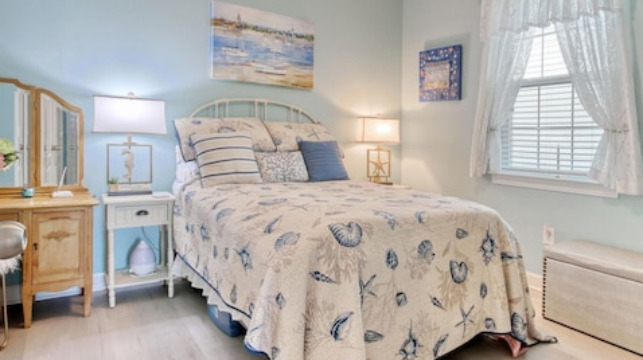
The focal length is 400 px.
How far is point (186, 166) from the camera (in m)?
2.957
